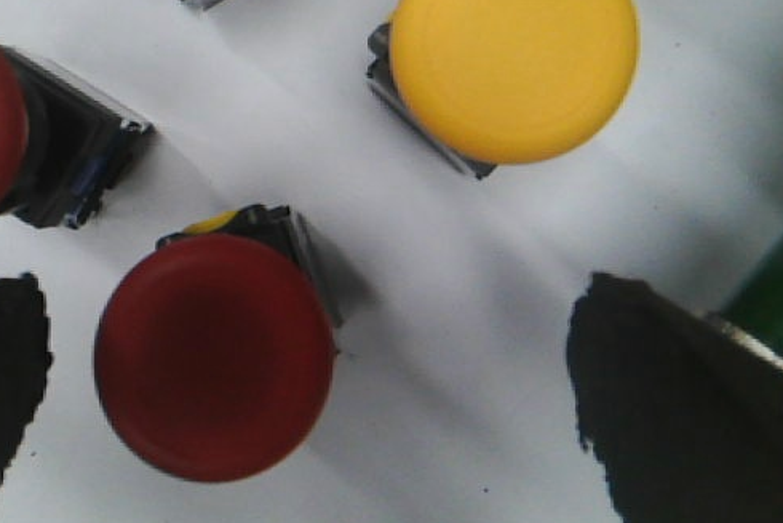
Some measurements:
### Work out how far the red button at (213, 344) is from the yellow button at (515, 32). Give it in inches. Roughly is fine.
About 3 inches

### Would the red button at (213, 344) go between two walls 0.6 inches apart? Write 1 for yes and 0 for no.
0

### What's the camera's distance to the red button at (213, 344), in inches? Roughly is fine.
About 5 inches

